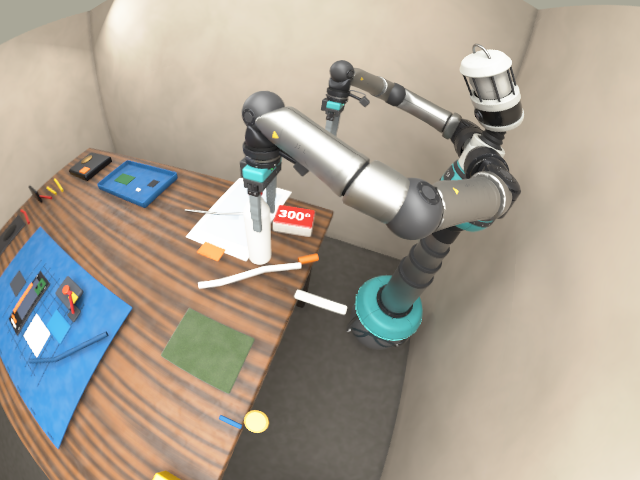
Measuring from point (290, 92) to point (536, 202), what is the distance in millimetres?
1283

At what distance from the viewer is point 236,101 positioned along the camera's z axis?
4.373ft

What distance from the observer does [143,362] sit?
19.91 inches

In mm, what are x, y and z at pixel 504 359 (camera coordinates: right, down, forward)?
(559, 362, 550)

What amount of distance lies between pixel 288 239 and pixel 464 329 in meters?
0.795

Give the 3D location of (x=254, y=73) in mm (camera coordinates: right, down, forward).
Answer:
(-375, -954, 1176)

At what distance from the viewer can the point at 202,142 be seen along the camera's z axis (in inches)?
64.15

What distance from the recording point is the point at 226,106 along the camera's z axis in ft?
4.504

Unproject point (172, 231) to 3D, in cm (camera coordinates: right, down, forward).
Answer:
(-55.3, -3.2, 82.4)

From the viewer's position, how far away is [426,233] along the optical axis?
31.7cm

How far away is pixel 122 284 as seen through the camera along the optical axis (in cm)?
64.3

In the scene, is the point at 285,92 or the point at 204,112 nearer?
the point at 285,92

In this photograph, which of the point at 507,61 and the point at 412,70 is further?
the point at 412,70

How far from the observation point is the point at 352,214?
1.707m

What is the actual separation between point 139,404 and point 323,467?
3.184 feet

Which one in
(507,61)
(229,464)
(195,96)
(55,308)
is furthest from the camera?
(195,96)

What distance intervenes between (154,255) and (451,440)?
1.229 m

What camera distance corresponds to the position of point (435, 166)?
1270 mm

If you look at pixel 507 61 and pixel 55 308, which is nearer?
pixel 507 61

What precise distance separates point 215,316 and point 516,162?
122.8cm

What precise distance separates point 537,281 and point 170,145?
2.420 meters

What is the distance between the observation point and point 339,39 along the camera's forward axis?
942 mm

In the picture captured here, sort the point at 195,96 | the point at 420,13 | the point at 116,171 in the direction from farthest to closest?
the point at 195,96 > the point at 116,171 > the point at 420,13
